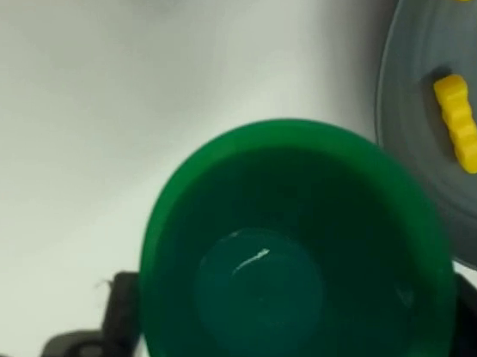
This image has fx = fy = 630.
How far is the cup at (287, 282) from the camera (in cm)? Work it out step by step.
Real size ≈ 7.5 cm
Edges: (140, 282), (455, 282)
Apparent size = 455 - 140 = 315 px
Depth = focal length · real size / apparent size = 630 · 7.5 / 315 = 15.0 cm
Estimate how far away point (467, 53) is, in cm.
29.0
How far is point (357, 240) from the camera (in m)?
0.168
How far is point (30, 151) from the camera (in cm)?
29.3
